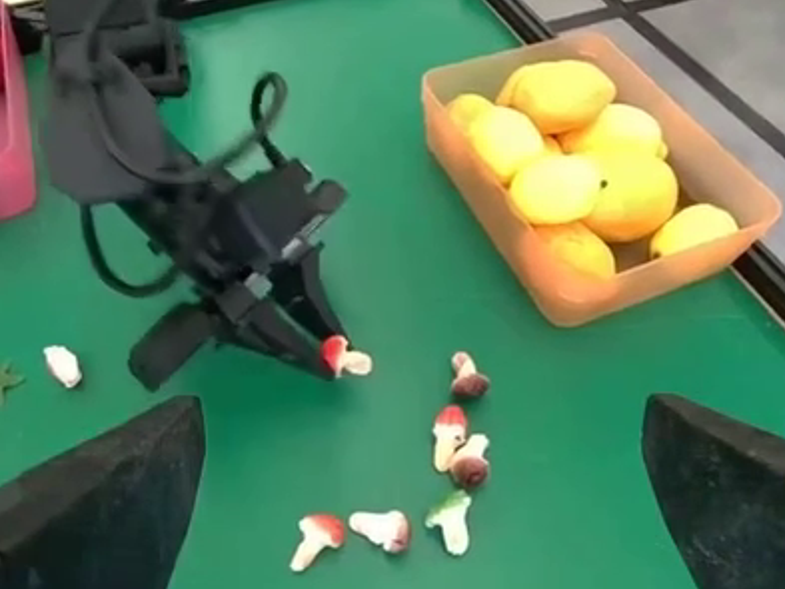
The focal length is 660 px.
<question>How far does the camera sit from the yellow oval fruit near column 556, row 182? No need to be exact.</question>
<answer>46cm</answer>
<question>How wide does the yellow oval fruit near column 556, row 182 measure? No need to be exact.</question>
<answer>6cm</answer>
